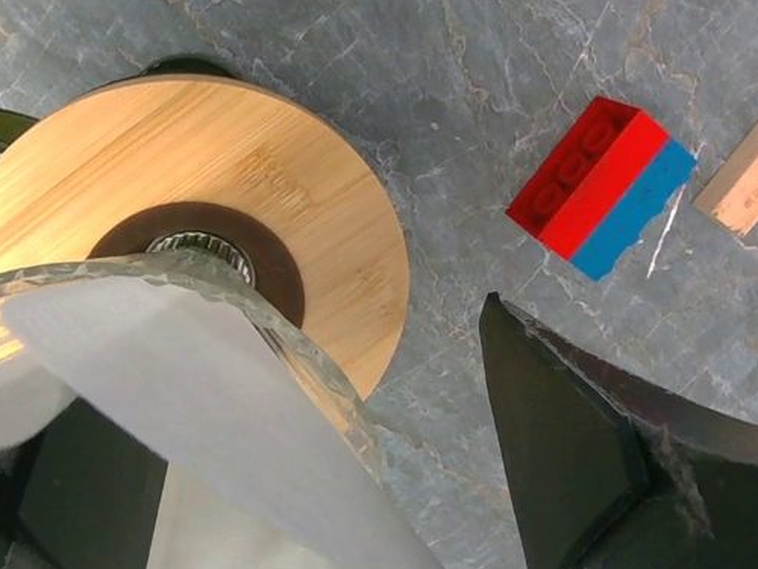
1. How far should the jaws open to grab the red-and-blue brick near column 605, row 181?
6.3 cm
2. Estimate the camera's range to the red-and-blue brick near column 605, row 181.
25.8 cm
